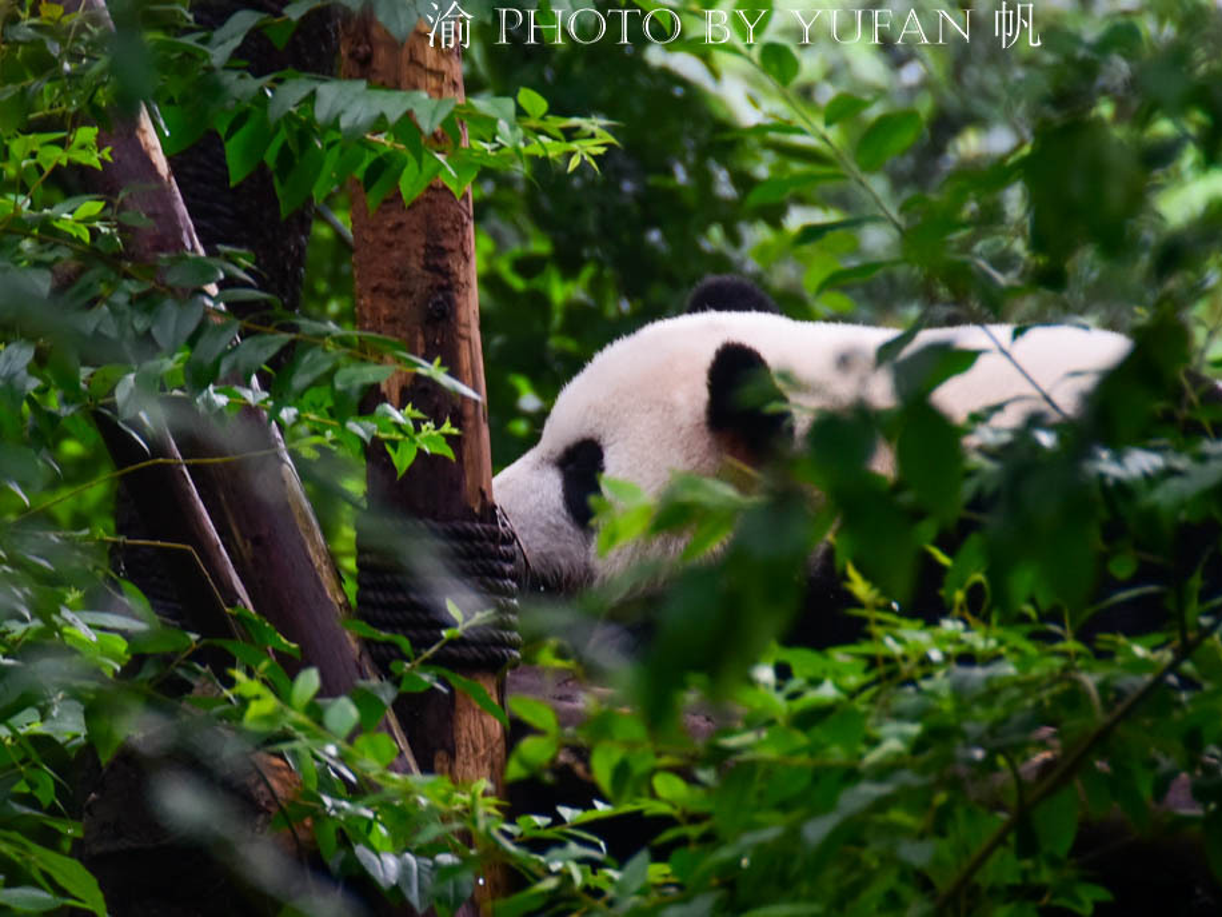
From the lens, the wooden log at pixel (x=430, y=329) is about 2.14 m away.
